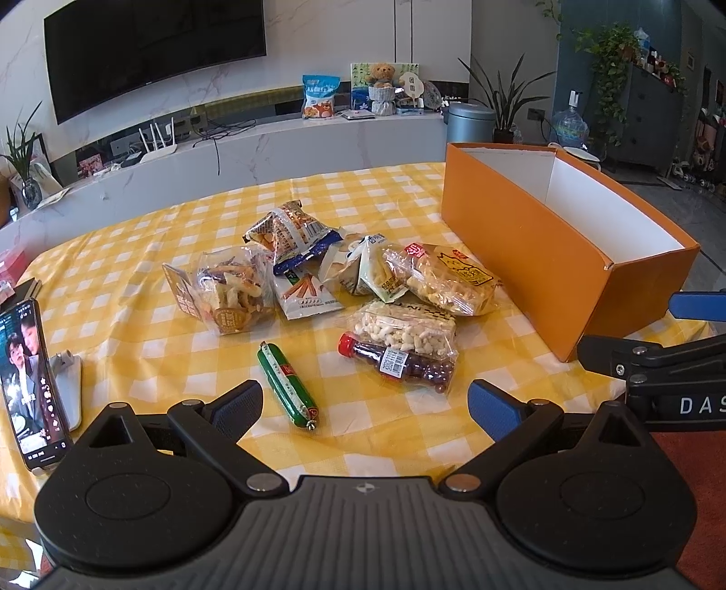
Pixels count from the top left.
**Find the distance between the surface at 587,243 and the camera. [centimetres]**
22.1

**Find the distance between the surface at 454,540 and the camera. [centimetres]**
4.5

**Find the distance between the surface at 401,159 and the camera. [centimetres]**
164.7

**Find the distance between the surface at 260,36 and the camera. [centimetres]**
116.4

